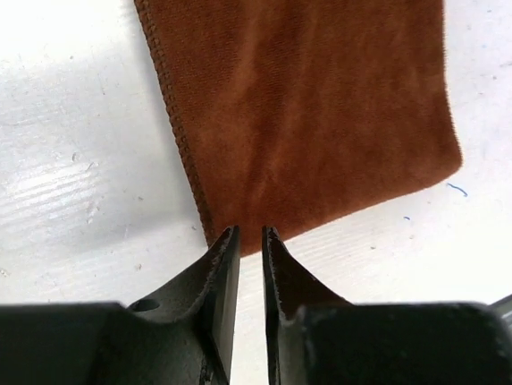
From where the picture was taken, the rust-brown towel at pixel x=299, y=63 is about 16.9 cm away.
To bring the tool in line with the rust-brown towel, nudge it right.
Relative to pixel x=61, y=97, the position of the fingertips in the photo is lower.
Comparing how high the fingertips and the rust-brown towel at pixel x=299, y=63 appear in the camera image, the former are lower.
